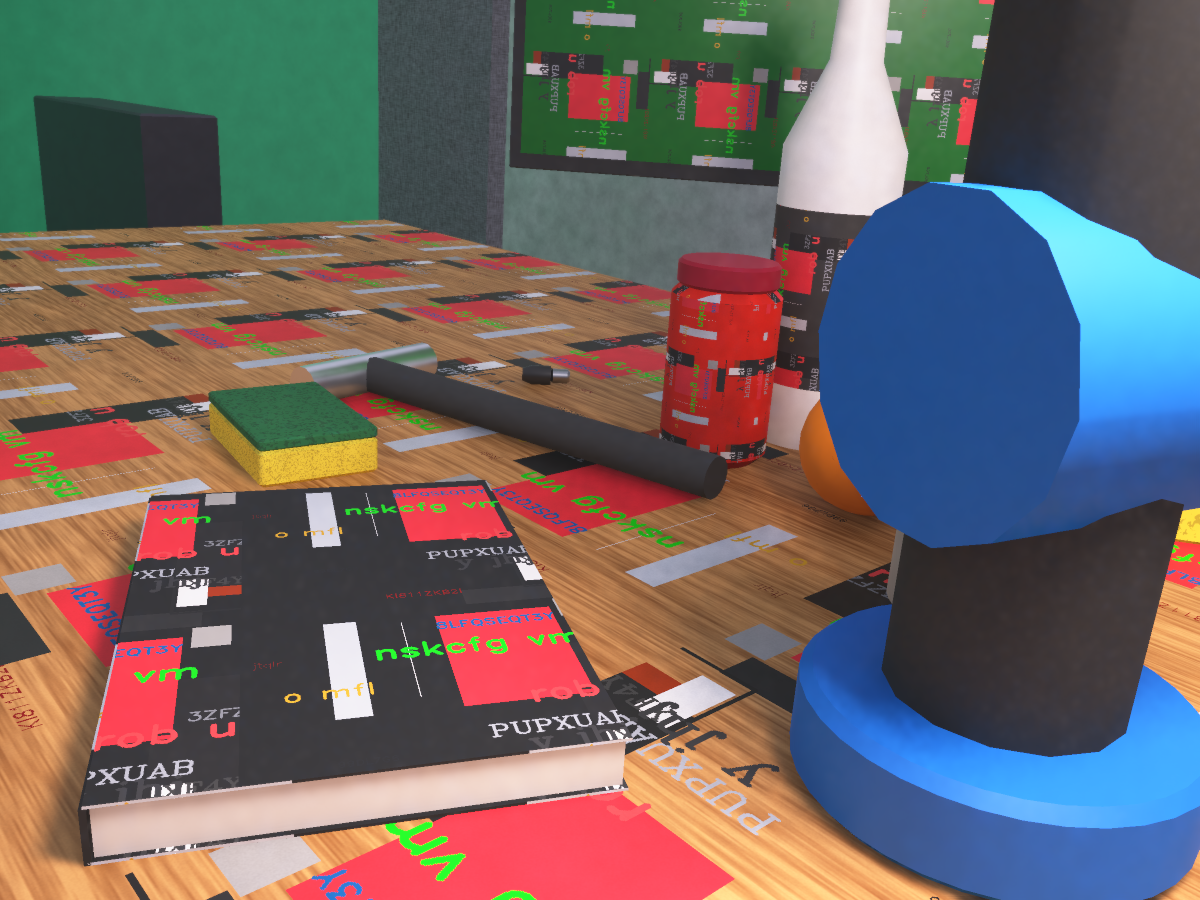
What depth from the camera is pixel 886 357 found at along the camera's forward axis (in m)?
0.308

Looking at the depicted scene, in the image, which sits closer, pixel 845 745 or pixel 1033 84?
pixel 1033 84

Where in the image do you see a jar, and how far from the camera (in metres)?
(722, 354), 0.616 metres

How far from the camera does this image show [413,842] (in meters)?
0.315

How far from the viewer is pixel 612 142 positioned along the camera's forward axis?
2.788 feet

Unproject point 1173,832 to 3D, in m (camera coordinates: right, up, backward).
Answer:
(0.160, -0.107, -0.300)

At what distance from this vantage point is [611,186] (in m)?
3.746

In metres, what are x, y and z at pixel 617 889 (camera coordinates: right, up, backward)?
(0.005, -0.123, -0.302)

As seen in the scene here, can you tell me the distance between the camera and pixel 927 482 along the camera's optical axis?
11.72 inches

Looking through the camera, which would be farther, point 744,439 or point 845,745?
point 744,439

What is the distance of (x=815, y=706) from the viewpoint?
34.0 centimetres

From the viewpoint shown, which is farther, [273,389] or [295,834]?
[273,389]

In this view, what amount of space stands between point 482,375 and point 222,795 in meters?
0.533

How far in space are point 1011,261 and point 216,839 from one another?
0.268 meters

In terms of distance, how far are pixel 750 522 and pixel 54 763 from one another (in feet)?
1.133

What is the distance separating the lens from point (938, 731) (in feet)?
1.065

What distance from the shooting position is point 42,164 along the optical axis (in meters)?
2.265

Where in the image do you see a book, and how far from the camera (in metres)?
(336, 672), 0.364 metres

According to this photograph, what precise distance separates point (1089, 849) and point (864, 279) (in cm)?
17.0
